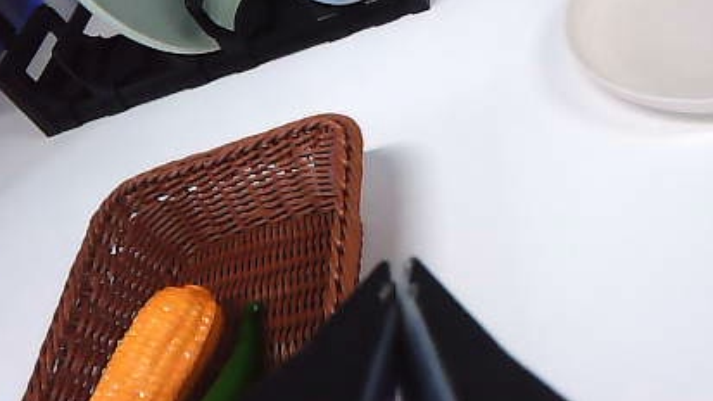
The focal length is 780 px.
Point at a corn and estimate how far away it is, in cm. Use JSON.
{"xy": [157, 362], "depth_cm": 41.1}
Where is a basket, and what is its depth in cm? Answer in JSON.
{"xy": [254, 218], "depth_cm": 51.7}
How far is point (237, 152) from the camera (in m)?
0.497
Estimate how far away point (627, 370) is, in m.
0.368
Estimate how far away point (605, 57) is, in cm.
50.4
